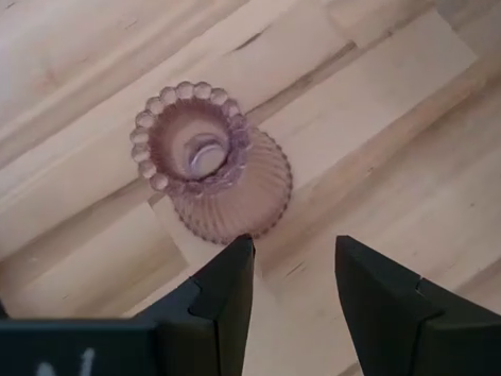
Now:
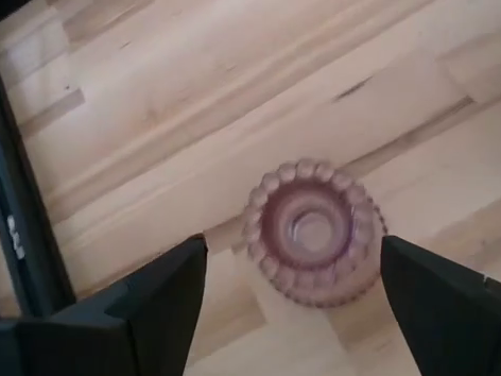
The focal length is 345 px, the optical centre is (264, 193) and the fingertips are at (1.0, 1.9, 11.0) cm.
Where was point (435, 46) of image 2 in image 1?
out of view
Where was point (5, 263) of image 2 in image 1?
out of view
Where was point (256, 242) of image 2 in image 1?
[153, 176]
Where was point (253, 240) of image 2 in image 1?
[149, 175]
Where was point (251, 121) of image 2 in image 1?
[156, 76]
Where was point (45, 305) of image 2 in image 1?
out of view
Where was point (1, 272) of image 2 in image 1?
out of view
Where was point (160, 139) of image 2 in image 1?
[64, 101]
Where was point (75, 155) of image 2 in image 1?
out of view
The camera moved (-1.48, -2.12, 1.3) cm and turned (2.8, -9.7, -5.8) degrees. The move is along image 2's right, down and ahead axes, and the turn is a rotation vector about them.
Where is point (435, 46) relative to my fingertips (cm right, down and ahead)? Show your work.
Match in image 1: out of view, so can't triangulate
Estimated depth ≈ 19.0 cm
Right of the camera = (x − centre x) × depth / focal length = (435 − 264) × 19.0 / 345 = 9.4 cm
Down from the camera = (y − centre y) × depth / focal length = (46 − 193) × 19.0 / 345 = -8.1 cm
Offset = (right, down, depth) − fingertips = (9.4, -8.1, 19.0) − (1.0, 1.9, 11.0) = (8.4, -10.0, 8.0) cm
Between the fingers? no
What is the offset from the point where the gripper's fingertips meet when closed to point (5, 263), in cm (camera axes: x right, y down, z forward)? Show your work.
Match in image 1: out of view, so can't triangulate
Estimated depth ≈ 20.7 cm
Right of the camera ≈ -15.8 cm
Down from the camera ≈ 4.3 cm
Offset = (right, down, depth) − fingertips = (-15.8, 4.3, 20.7) − (1.0, 1.9, 11.0) = (-16.8, 2.4, 9.7) cm
Between the fingers? no
